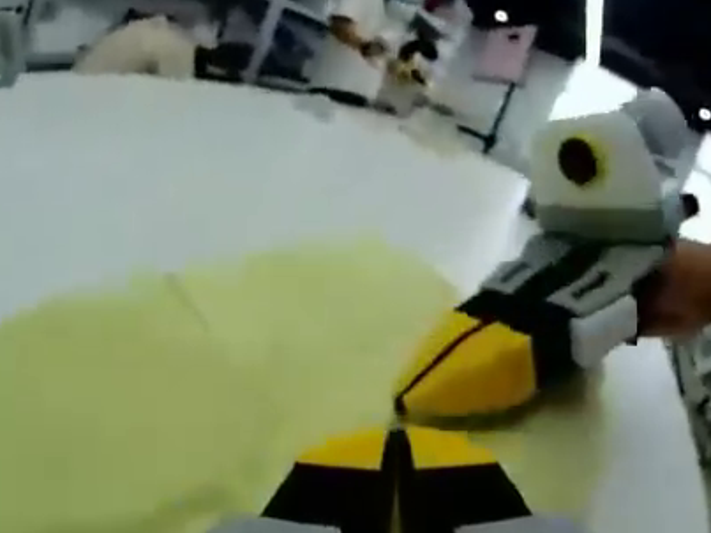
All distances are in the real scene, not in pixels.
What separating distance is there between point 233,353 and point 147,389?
48 mm

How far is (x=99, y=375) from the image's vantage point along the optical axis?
0.341 feet

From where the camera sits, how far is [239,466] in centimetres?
11.9

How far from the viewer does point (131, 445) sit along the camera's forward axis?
0.10 meters

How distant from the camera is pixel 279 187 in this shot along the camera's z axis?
11.89 inches

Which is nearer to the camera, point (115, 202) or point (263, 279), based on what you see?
point (115, 202)

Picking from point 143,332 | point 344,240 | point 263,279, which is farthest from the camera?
point 344,240

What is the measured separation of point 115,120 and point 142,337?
15.9cm

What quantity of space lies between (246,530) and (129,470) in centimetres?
6.4

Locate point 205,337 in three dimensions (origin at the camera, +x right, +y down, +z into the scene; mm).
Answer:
(-66, 31, 152)

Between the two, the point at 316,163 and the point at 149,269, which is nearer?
the point at 149,269

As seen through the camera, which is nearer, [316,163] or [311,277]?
[311,277]

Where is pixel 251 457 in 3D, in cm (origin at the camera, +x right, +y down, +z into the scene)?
(-4.1, 7.2, 12.6)

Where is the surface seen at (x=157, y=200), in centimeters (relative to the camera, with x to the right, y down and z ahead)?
(-11.1, -3.6, 18.5)

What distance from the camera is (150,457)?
9.8cm

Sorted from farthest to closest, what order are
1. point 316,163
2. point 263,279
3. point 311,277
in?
point 316,163 > point 311,277 > point 263,279

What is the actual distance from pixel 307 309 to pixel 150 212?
105mm

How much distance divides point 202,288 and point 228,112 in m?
0.24

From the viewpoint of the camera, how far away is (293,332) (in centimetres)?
19.6

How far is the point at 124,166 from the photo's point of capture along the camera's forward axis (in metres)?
0.18

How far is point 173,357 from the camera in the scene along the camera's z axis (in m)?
0.13

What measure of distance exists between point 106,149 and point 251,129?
18.8cm

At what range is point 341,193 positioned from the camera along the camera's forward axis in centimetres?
39.7
